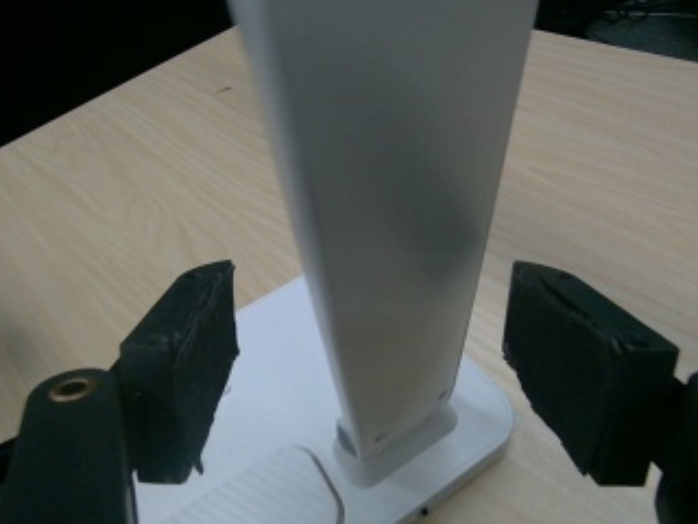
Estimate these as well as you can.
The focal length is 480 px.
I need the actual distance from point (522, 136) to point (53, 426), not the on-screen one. Estimated: 32.1cm.
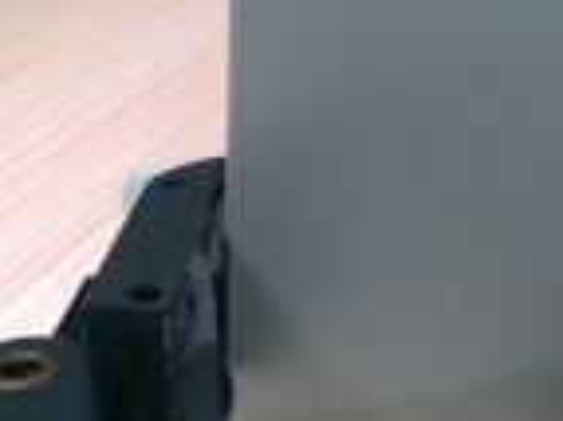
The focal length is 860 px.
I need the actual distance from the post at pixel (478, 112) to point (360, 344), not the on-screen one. Estimated: 3.0cm.
